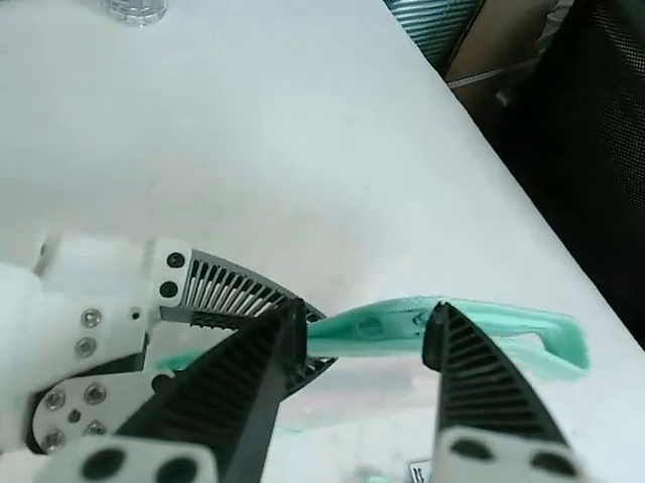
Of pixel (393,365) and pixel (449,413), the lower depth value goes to pixel (449,413).
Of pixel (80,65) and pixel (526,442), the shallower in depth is pixel (526,442).
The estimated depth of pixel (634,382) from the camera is 44.4 centimeters.
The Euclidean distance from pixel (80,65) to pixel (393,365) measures 36.5 centimeters.
